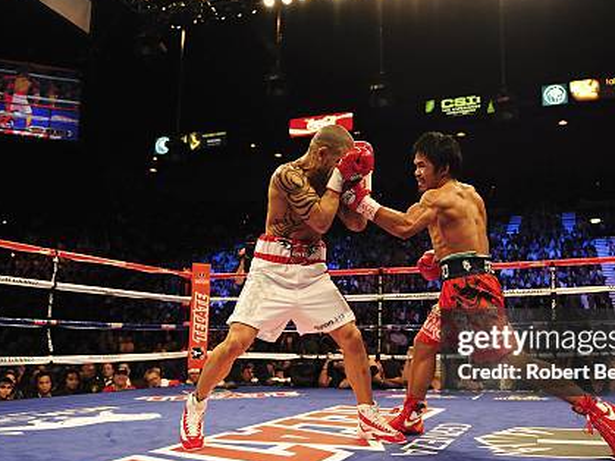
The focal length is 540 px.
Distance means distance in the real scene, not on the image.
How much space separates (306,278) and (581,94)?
11.3 m

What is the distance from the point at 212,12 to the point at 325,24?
2.79 m

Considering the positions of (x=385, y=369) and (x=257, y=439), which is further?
(x=385, y=369)

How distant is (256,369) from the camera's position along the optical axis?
7.25 meters

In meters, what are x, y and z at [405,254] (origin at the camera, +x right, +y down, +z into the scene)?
(2.60, 0.64, 14.16)

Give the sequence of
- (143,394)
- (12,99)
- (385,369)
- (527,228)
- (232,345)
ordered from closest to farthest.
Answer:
(232,345) → (143,394) → (385,369) → (12,99) → (527,228)

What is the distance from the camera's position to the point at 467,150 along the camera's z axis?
14.3 metres

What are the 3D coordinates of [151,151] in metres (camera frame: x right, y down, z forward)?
(-4.15, -2.09, 15.25)

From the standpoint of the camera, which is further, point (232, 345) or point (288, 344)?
point (288, 344)

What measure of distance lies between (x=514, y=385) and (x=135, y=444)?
3830mm

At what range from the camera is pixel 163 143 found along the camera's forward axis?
14057 millimetres

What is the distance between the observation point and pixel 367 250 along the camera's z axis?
14.9m

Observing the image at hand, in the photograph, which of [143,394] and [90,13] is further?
[90,13]

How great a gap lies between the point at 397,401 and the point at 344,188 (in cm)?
230

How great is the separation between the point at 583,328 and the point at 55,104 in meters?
11.2

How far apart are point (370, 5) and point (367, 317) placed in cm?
607

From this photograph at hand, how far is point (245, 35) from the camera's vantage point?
488 inches

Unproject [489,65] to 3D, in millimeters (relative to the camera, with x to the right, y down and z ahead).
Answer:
(4152, -3758, 12240)

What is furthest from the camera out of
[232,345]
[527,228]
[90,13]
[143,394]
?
[527,228]

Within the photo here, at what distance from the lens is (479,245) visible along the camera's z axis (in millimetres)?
2330

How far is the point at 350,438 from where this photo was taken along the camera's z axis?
2.31m

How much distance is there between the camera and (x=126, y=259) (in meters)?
14.4

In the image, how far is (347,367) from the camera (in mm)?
2363
